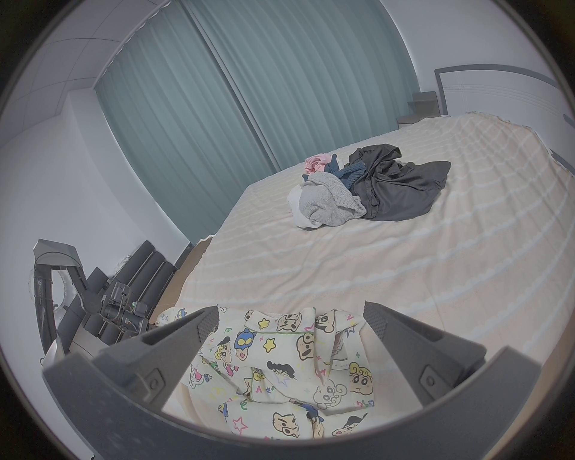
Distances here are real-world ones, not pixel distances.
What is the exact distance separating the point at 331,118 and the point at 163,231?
2.330m

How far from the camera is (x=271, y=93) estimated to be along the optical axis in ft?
3.535

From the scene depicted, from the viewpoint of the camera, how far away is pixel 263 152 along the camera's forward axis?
142.1cm

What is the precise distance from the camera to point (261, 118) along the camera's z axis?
121.2 centimetres

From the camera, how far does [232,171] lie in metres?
1.551

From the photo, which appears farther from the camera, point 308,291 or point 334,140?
point 334,140

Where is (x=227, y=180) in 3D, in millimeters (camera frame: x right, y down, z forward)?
(-660, -549, 1610)

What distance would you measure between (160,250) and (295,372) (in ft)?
7.080

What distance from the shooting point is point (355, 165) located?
1.336 feet

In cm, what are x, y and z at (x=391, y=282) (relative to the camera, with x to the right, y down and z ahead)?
(18.7, 9.5, 23.9)

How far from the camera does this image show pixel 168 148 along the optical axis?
1.327 meters

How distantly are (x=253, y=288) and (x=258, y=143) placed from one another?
140.6 centimetres

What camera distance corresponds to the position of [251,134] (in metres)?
1.310

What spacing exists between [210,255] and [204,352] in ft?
1.495

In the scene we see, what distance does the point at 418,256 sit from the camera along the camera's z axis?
0.804 feet

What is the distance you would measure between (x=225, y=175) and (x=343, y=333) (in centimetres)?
173.9

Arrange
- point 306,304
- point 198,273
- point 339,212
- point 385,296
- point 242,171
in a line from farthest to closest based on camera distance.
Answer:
point 242,171 > point 198,273 > point 339,212 > point 306,304 > point 385,296

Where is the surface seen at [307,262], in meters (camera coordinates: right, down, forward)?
(0.049, 0.078, 0.372)

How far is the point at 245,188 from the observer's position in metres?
1.666

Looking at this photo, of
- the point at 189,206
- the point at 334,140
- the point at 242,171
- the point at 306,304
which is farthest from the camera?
the point at 189,206

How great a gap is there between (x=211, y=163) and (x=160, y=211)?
1.009 m

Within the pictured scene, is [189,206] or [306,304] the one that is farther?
[189,206]

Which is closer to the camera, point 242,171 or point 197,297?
point 197,297
